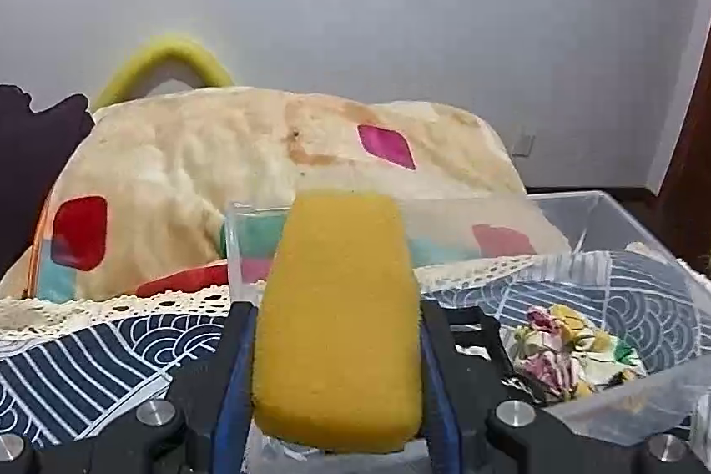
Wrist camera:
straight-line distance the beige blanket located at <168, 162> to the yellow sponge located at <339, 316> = 0.58 m.
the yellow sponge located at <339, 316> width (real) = 0.03 m.
